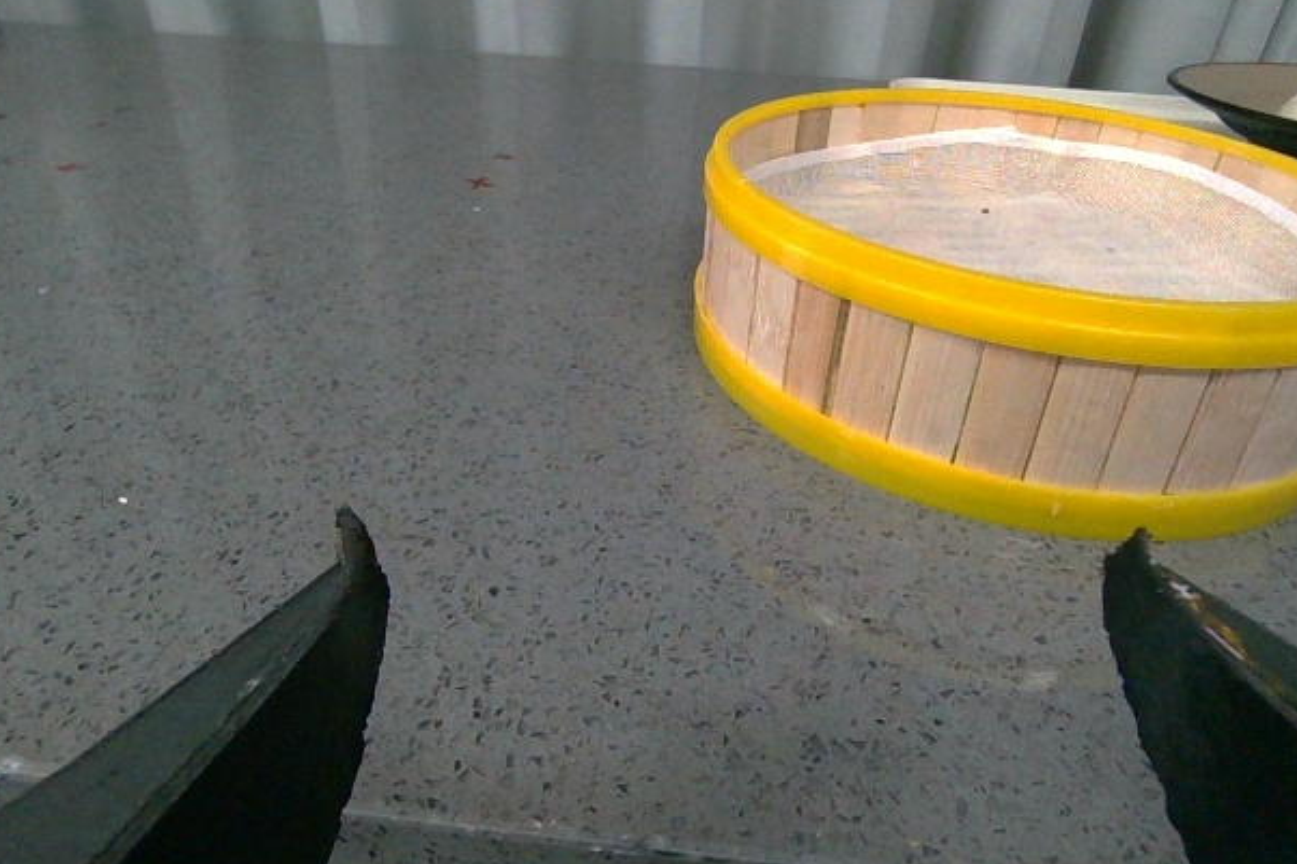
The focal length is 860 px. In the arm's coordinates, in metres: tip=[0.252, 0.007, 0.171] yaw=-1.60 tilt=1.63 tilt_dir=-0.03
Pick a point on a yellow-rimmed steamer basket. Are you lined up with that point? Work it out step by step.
Yellow-rimmed steamer basket: at (994, 397)
Spot straight below the gripper: below the picture
Offset right in the picture ≈ 0.076 m
Offset up in the picture ≈ 0.110 m
Picture right, in the arm's axes = (cos(yaw), sin(yaw)) = (cos(-1.60), sin(-1.60)) = (-0.029, -1.000)
Picture up, in the arm's axes = (-sin(yaw), cos(yaw)) = (1.000, -0.029)
Move = offset right × picture right + offset up × picture up = 0.076 × (-0.029, -1.000) + 0.110 × (1.000, -0.029) = (0.108, -0.079) m
New position = tip + move = (0.252, 0.007) + (0.108, -0.079) = (0.360, -0.072) m
Distance to move = √(0.108² + (-0.079)²) = 0.134 m
Lined up (within 0.02 m)? 0.134 ≥ 0.02, so no
